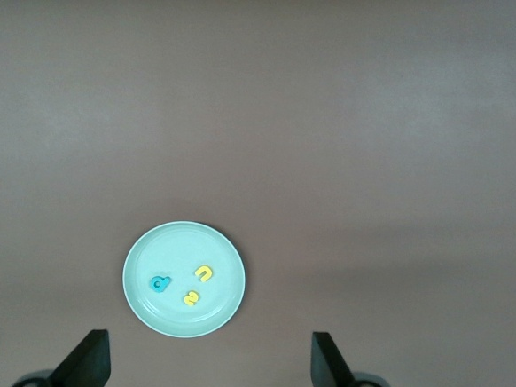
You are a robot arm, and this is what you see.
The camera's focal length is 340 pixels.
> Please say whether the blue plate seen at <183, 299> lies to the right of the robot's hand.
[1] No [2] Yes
1
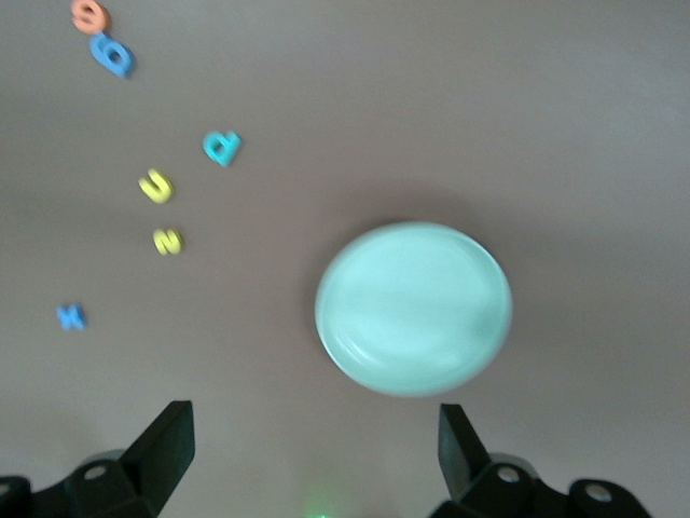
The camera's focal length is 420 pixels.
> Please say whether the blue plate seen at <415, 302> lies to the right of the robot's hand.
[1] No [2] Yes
2
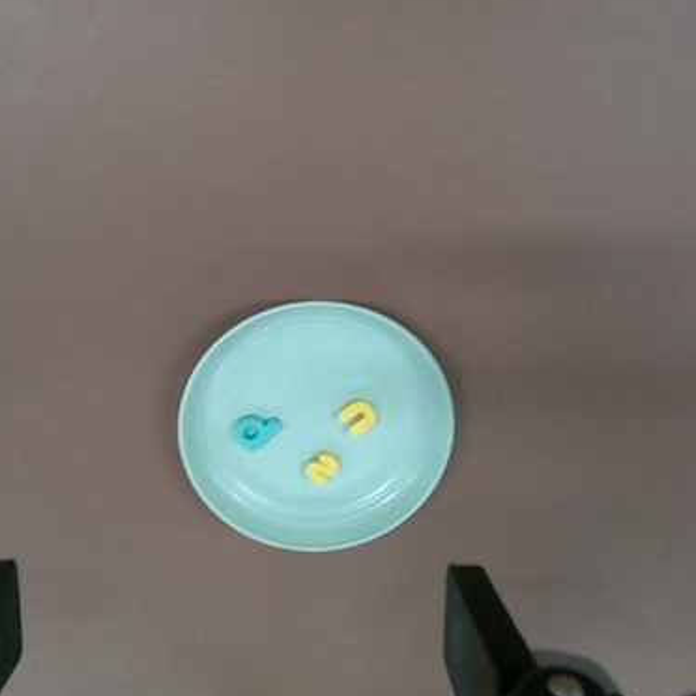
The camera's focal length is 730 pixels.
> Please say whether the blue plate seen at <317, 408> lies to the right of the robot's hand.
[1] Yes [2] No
1
